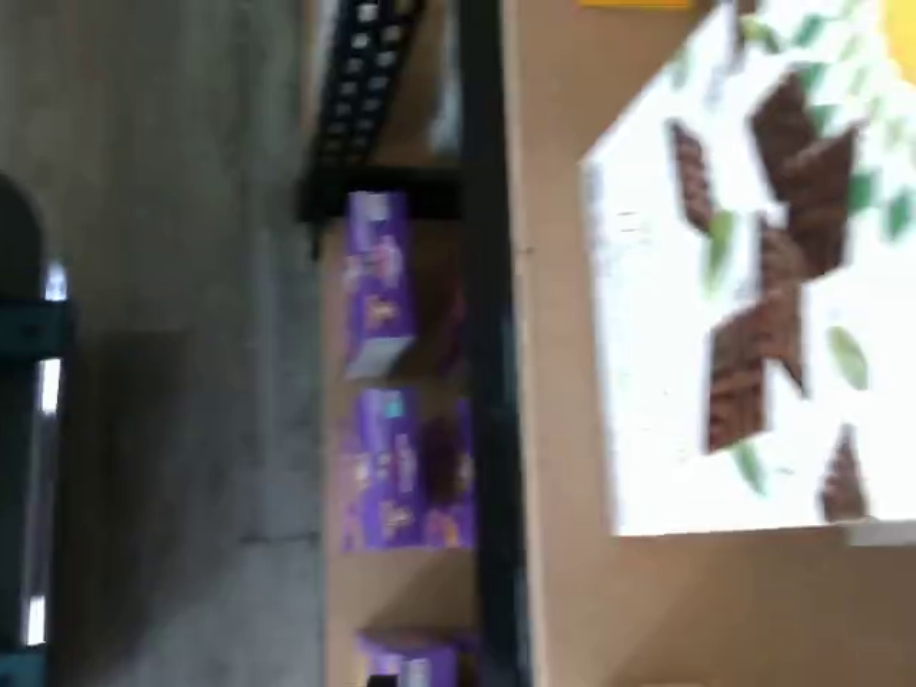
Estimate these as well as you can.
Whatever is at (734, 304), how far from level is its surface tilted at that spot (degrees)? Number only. 89
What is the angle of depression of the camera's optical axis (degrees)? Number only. 70
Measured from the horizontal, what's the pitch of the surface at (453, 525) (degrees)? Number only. 88
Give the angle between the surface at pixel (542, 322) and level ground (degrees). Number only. 0
